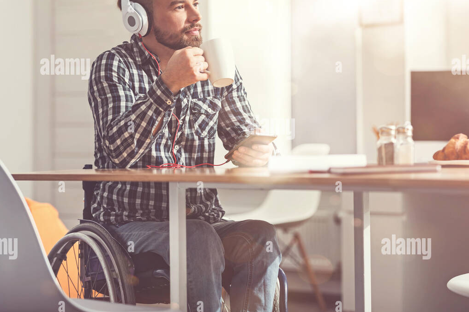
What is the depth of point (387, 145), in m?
3.211
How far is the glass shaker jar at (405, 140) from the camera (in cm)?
320.8
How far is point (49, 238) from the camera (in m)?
3.995
